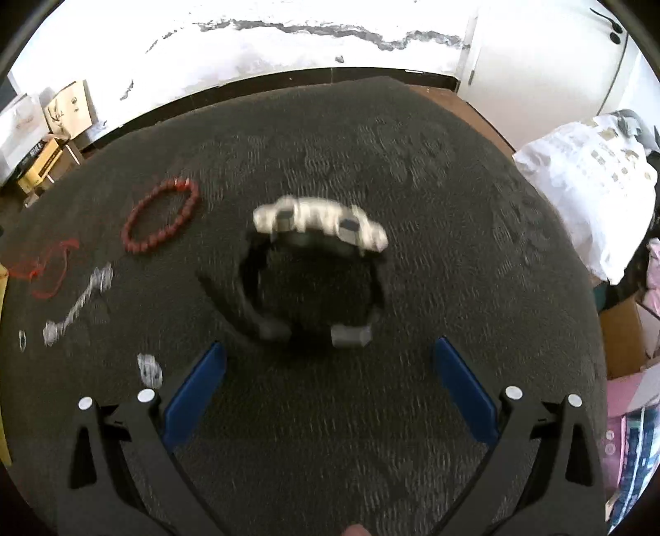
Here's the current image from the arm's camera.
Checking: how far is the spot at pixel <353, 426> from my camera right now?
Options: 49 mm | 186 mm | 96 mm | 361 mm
96 mm
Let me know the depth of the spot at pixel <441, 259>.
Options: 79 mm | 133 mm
133 mm
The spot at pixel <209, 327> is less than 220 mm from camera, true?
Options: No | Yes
Yes
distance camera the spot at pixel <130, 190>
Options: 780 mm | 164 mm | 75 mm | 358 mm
164 mm
